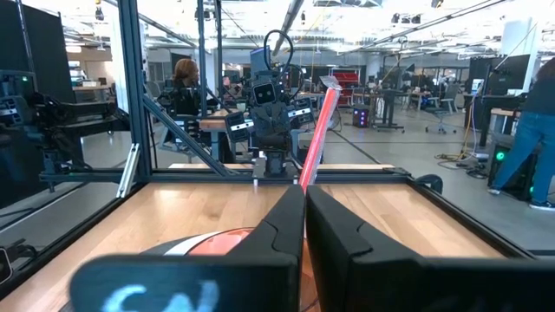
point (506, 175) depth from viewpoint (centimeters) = 288.2
